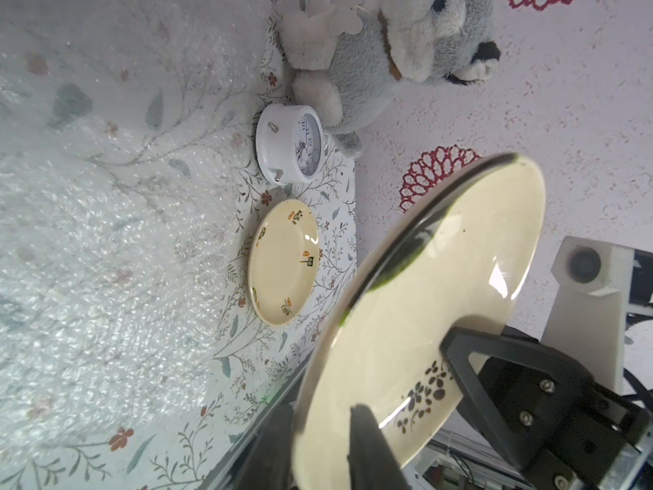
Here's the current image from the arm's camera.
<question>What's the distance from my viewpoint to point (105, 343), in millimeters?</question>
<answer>approx. 239 mm</answer>
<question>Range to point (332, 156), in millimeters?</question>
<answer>approx. 511 mm</answer>
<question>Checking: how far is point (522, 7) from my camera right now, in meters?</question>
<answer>approx. 0.462 m</answer>
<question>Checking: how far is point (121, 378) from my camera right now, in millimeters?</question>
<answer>approx. 253 mm</answer>
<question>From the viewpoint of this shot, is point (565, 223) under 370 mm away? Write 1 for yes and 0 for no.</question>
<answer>0</answer>
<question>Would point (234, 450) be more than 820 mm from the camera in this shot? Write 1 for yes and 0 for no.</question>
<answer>0</answer>
